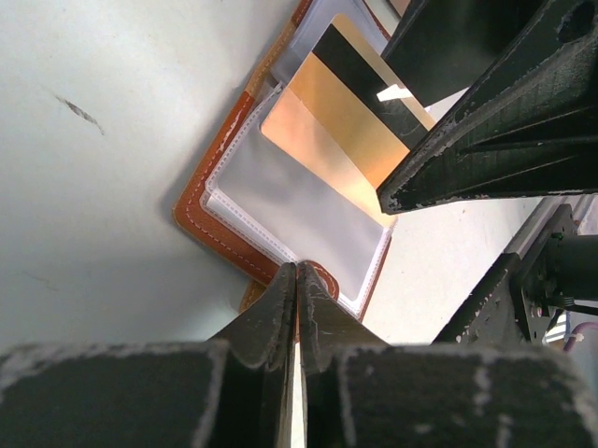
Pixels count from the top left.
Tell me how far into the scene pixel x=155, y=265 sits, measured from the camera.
Pixel x=155, y=265 is at a depth of 12.7 centimetres.
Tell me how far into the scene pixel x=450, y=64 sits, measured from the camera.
Pixel x=450, y=64 is at a depth of 17.2 centimetres.
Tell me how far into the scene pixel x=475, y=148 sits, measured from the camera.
Pixel x=475, y=148 is at a depth of 13.2 centimetres.
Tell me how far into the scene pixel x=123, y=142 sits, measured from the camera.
Pixel x=123, y=142 is at a depth of 12.3 centimetres.
